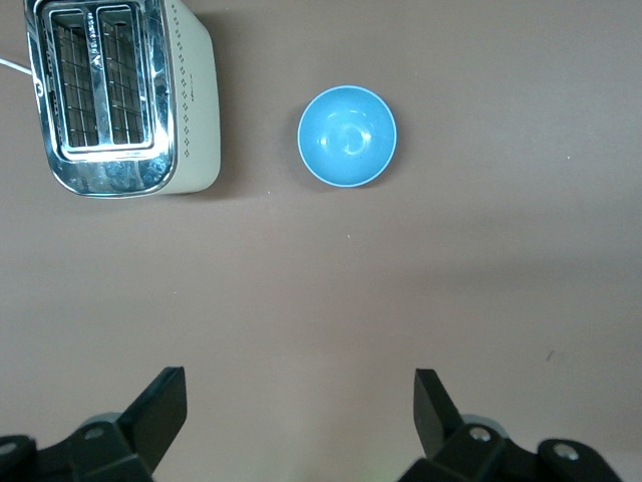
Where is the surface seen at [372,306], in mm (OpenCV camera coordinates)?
(77, 97, 616)

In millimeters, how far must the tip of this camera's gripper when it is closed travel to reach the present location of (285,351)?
489

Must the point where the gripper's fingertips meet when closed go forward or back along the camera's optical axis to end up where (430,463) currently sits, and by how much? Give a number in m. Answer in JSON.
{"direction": "back", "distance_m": 0.076}

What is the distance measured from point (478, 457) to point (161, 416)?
0.326 ft

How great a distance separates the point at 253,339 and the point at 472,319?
0.353m

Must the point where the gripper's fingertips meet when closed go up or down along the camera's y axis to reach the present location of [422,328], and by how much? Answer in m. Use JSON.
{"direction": "down", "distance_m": 0.070}

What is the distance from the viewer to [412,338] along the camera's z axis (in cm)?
61.9

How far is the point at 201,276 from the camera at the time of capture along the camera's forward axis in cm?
62.7

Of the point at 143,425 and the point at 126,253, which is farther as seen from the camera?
the point at 126,253

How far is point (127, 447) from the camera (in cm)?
10.8

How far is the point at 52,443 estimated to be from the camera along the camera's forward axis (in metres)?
0.694

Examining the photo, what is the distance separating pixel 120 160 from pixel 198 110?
0.373 ft

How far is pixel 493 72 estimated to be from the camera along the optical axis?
1.808 ft

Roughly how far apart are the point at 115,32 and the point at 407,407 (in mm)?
660

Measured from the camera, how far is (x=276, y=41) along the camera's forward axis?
566 millimetres

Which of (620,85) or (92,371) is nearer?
(620,85)

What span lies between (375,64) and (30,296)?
26.59 inches

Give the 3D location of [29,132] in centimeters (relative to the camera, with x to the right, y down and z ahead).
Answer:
(-46.4, -17.8, 60.7)

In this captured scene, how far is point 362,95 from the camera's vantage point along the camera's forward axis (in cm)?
53.7

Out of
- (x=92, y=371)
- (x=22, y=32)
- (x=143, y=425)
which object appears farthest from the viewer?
(x=92, y=371)

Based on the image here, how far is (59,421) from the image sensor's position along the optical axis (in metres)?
0.686

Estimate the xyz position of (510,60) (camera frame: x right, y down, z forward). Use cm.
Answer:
(26.4, -26.2, 54.7)

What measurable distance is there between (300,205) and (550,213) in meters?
0.374

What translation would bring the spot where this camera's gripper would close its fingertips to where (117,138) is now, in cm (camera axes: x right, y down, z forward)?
(-22.4, -18.4, 27.5)

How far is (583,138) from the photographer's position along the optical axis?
556 mm

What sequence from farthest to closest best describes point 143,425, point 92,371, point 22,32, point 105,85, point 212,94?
point 92,371 > point 22,32 > point 212,94 > point 105,85 > point 143,425
